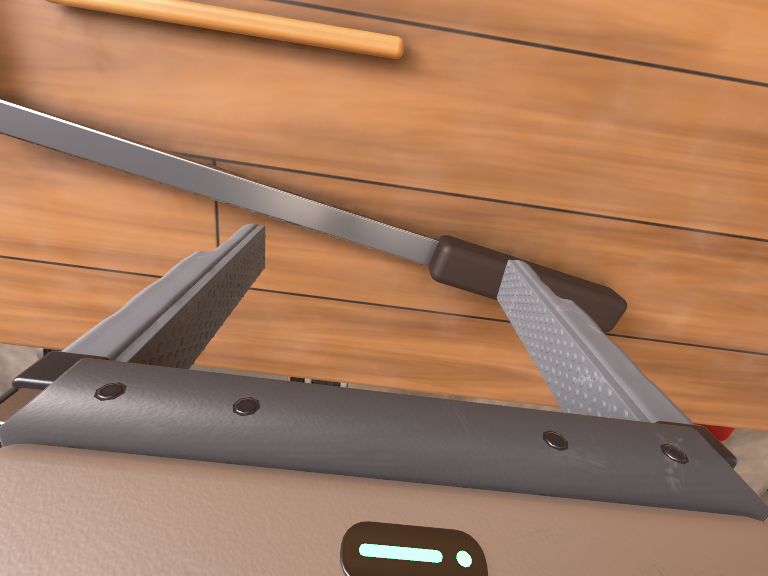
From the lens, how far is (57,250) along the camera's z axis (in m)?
0.34

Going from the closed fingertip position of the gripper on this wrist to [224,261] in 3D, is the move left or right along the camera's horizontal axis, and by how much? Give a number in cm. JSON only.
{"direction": "left", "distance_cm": 6.4}

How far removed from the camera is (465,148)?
299mm

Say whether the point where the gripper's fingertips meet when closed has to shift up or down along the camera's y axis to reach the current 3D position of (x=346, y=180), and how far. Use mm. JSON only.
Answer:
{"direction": "up", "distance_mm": 73}

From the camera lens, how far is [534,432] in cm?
7.5

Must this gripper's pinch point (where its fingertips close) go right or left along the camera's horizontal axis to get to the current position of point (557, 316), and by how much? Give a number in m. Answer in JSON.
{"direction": "right", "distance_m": 0.067}

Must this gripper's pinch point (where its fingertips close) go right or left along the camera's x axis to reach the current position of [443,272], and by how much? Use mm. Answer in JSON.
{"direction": "right", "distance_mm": 46}

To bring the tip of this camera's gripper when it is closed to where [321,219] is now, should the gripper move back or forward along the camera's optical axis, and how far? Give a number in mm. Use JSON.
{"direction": "forward", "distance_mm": 101}

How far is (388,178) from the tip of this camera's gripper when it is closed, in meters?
0.12

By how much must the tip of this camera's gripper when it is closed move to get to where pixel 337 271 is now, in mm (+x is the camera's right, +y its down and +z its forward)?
(-43, -1, 136)

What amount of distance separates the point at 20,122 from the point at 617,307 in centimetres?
47.9

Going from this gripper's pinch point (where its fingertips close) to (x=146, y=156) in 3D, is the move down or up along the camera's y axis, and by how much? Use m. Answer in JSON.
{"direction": "up", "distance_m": 0.085}

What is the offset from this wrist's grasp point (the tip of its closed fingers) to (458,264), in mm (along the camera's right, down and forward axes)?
(58, -5, 95)

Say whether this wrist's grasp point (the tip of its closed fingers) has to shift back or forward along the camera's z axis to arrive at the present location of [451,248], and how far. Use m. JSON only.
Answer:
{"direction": "forward", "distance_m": 0.092}

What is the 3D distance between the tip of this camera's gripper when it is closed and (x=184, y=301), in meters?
0.11

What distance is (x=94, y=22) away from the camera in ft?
0.87

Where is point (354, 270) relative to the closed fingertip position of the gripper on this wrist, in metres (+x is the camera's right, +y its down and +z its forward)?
(-0.027, -0.002, 0.135)

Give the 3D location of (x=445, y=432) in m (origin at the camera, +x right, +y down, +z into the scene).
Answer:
(0.011, 0.027, 0.071)
